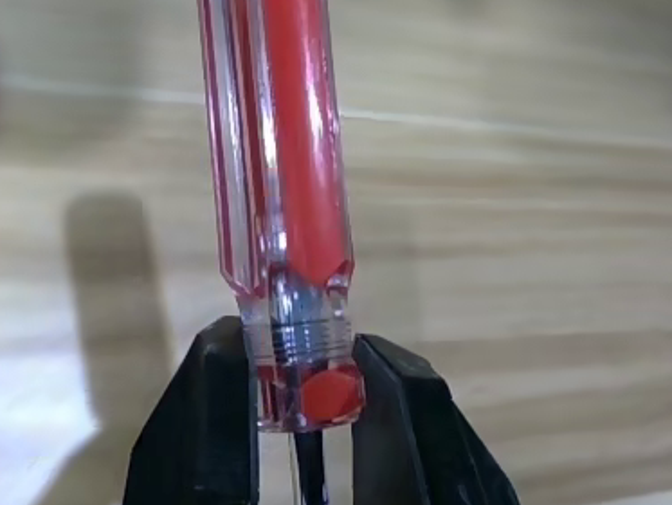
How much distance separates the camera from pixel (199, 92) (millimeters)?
226 millimeters
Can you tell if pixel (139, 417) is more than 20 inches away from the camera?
No
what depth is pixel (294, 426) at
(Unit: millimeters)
109 millimeters
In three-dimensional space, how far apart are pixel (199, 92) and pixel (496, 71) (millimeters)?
117 millimeters
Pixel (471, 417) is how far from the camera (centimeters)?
22 centimeters
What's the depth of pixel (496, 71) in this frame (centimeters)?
28 centimeters
